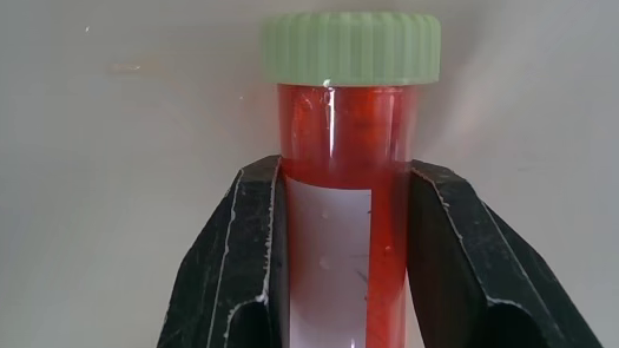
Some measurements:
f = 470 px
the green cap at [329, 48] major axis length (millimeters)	33
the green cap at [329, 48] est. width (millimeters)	12
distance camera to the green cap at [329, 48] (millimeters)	77
